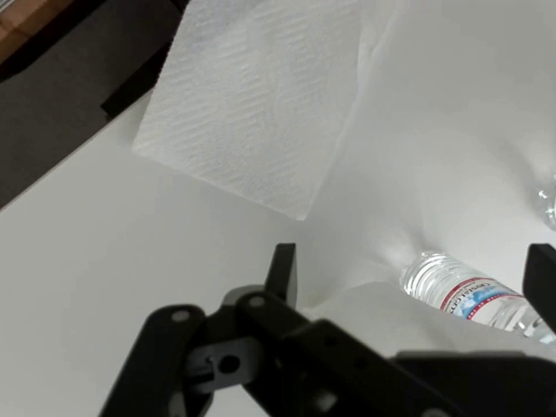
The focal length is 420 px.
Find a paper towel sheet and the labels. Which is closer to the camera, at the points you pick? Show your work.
Paper towel sheet: at (254, 109), depth ≈ 35.8 cm
Labels: at (475, 296), depth ≈ 31.8 cm
Depths: 31.8 < 35.8
Answer: labels
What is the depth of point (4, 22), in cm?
34.8
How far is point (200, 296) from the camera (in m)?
0.376
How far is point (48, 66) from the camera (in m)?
1.040
